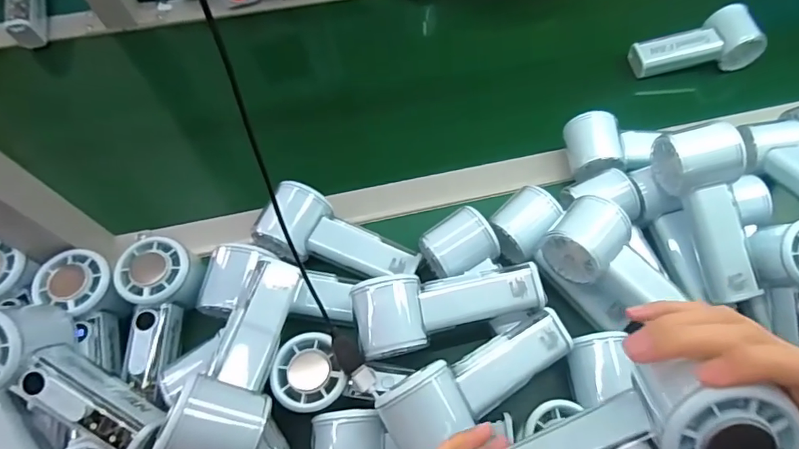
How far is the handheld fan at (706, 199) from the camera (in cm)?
42.1
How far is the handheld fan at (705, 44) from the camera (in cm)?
59.2
